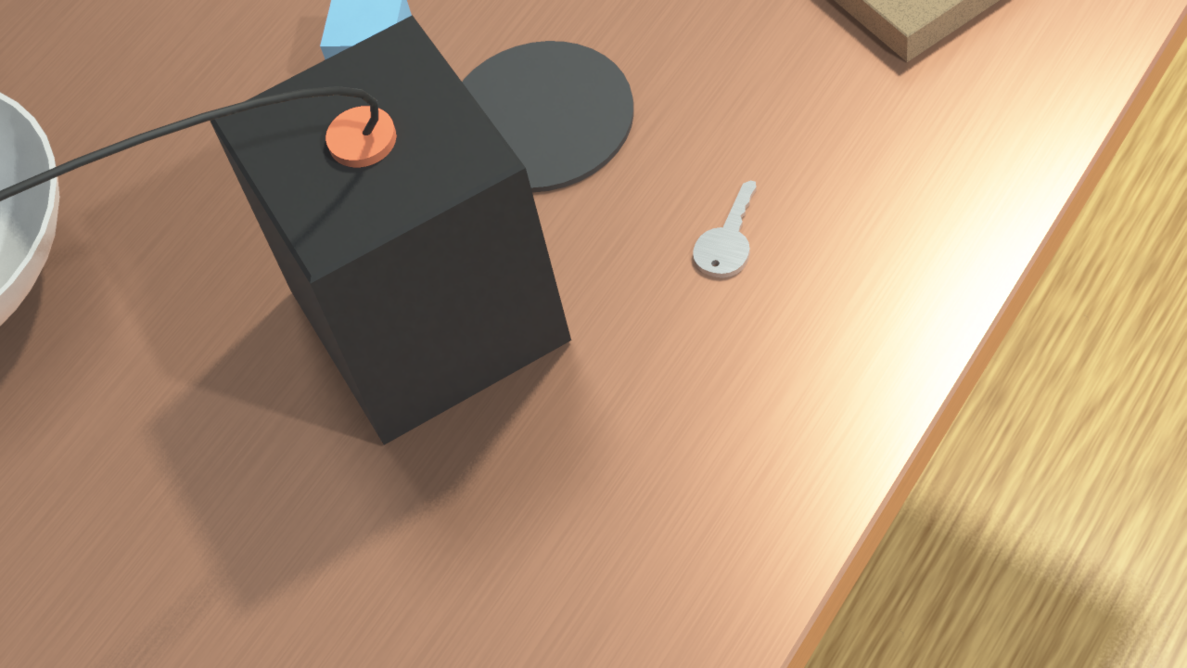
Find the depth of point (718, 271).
36.1 inches
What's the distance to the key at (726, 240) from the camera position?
36.4 inches
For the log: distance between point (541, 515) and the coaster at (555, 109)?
9.4 inches
